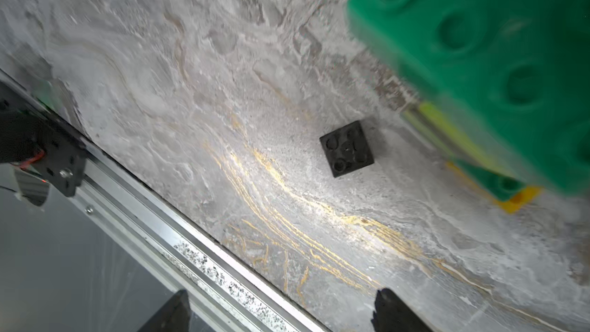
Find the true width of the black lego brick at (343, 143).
3.1 centimeters
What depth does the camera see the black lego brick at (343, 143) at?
17.9 centimeters
